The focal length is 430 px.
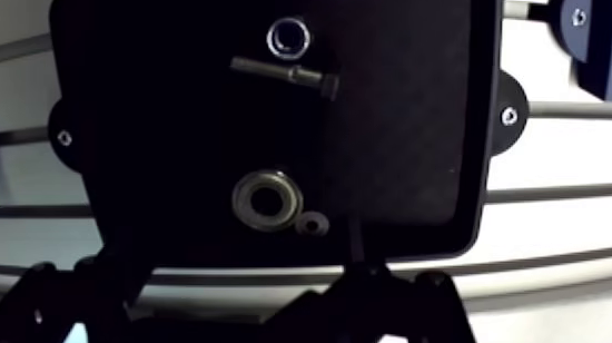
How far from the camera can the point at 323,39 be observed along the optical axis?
0.176 meters

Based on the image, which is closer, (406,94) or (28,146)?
(406,94)

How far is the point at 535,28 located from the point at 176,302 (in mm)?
259

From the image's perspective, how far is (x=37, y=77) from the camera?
192mm

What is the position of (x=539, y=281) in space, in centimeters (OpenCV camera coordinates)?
(15.2, 7.2, 24.3)

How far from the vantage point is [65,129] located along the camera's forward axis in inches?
7.65

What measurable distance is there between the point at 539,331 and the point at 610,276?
0.067 m

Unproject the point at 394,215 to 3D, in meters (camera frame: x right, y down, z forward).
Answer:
(0.045, 0.022, 0.214)

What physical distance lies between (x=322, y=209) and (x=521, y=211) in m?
0.114

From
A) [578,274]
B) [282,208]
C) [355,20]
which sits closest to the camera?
[355,20]

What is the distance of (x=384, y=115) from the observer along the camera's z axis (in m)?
0.191

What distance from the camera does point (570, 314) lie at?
0.243m

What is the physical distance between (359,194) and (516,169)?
0.284 ft

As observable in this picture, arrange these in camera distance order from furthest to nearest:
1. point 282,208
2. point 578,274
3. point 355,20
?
point 578,274 > point 282,208 > point 355,20

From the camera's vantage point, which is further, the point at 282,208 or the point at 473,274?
the point at 473,274

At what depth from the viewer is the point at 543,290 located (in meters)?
0.246

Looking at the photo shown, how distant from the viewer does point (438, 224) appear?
0.216 metres

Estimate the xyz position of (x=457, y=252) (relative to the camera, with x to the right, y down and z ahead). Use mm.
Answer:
(78, 42, 208)

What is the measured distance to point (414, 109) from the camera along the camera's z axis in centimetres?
19.0

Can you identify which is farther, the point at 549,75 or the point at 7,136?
the point at 7,136

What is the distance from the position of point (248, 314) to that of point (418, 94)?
16.8 cm

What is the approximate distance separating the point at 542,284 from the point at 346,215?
149 millimetres

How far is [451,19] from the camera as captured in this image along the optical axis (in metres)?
0.171
